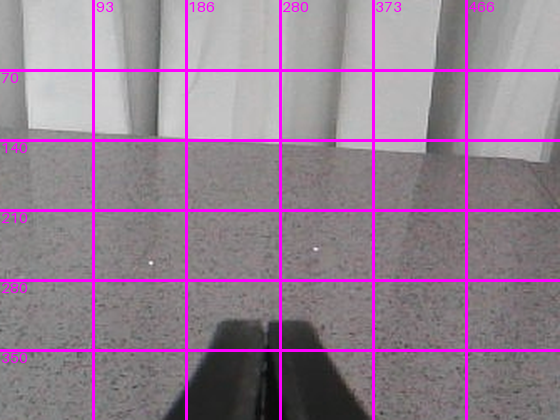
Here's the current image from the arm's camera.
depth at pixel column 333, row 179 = 30 inches
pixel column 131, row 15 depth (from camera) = 31 inches
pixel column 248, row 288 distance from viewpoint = 24 inches
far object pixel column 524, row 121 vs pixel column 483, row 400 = pixel column 524, row 121
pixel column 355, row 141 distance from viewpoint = 32 inches
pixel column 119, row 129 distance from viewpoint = 33 inches
